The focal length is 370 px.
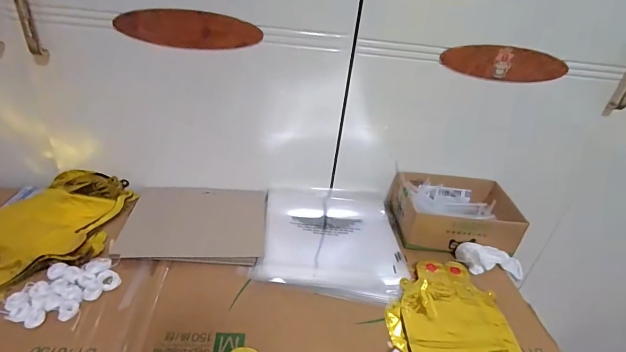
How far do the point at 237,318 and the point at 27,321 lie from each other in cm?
22.7

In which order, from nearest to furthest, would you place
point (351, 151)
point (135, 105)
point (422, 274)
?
point (422, 274), point (135, 105), point (351, 151)

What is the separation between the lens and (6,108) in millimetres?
601

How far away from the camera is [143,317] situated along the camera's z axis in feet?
1.44

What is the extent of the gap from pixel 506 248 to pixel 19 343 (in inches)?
25.64

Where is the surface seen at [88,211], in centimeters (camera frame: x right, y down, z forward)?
(-36.2, 5.7, 60.3)

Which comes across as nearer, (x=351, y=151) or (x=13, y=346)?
(x=13, y=346)

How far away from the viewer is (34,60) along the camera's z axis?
52.4 cm

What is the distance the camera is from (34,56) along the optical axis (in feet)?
1.71

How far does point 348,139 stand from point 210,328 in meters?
0.46

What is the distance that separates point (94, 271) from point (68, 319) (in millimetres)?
66

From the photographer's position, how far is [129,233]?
1.779ft

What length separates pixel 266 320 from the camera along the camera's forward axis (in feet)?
1.49

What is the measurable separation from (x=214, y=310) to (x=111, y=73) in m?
0.41

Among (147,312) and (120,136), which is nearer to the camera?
(147,312)

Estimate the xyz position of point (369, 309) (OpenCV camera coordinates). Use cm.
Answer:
(7.3, 17.1, 48.1)

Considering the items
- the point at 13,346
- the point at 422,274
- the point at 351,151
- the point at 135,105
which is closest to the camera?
the point at 13,346

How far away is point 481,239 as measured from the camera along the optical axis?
0.58 m

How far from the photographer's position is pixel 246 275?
1.657 feet

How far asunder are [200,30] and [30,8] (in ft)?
0.73

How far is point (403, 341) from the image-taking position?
447 millimetres

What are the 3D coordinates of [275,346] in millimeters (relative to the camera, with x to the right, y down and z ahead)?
(-43, 195, 427)
